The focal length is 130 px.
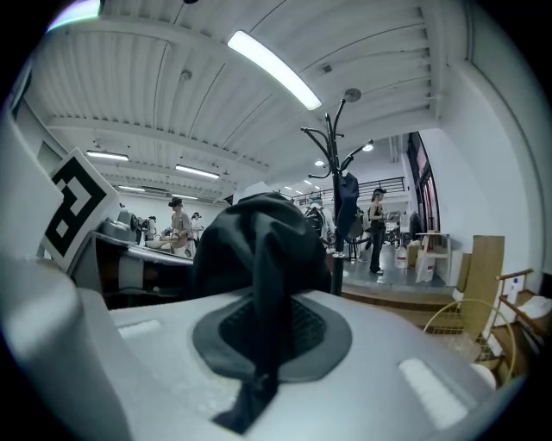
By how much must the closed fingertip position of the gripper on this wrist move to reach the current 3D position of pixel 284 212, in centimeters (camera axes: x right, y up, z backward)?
(1.3, 6.0, -0.6)

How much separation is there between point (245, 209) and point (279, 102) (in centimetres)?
214.9

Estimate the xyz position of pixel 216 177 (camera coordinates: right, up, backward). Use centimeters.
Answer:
(-165.8, 118.6, -331.1)

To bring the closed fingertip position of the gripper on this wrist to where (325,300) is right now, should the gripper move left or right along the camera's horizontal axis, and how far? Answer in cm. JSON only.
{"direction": "right", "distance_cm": 4.0}

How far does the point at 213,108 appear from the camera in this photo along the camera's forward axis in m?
1.487

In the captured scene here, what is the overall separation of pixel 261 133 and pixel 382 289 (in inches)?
130.41

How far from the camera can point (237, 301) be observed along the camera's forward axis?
0.244 feet

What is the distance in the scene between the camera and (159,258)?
79 mm

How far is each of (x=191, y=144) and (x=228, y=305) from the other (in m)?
3.078

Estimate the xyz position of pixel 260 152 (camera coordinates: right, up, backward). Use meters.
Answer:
(-0.393, 1.546, -2.792)

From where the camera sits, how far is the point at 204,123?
1.774 metres

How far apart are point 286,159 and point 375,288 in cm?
320.2

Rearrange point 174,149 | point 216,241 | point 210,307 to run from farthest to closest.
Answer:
point 174,149 > point 216,241 > point 210,307

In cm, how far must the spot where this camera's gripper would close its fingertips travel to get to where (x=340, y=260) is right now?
53.4

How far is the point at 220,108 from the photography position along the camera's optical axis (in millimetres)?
1506

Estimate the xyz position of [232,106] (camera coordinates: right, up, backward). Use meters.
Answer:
(-0.658, 1.678, -1.504)

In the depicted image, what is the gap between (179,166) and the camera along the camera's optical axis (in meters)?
2.563

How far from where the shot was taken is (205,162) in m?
3.090

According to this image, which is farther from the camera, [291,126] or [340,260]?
[291,126]

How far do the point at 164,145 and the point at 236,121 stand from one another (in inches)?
73.32

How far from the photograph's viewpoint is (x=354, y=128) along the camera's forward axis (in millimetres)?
1849

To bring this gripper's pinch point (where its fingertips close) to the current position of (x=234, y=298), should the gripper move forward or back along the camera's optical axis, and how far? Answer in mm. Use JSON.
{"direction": "back", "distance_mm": 30}

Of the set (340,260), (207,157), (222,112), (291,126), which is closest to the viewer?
(340,260)

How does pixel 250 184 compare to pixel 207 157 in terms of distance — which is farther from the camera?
pixel 250 184

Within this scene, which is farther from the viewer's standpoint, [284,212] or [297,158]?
[297,158]

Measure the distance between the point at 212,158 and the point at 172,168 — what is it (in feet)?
5.045

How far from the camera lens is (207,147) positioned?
235.4 cm
